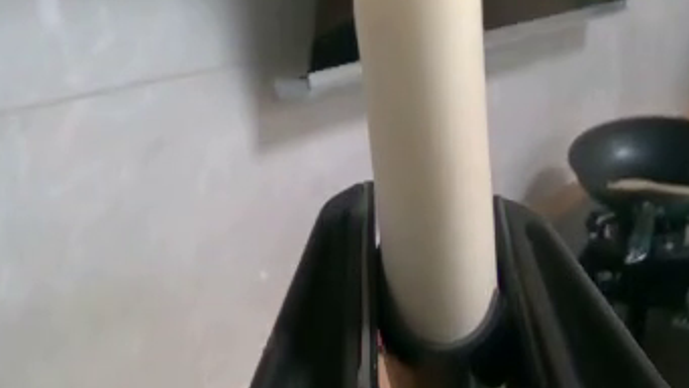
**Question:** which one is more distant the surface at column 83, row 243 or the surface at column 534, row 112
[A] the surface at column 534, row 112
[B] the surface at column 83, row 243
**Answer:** A

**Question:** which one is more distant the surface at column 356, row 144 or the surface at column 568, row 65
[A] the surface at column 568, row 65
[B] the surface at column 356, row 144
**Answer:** A

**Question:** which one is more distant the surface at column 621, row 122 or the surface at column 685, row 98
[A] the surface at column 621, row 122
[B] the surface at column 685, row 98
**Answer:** B

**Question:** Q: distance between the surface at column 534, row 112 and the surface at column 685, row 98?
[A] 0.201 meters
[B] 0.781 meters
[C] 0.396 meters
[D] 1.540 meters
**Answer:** B

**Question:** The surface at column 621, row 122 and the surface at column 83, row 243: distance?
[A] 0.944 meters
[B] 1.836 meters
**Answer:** A

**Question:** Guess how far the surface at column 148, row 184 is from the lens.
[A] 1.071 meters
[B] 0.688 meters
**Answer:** B

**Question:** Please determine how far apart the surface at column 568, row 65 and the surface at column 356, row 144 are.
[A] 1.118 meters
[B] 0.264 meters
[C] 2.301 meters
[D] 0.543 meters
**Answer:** D

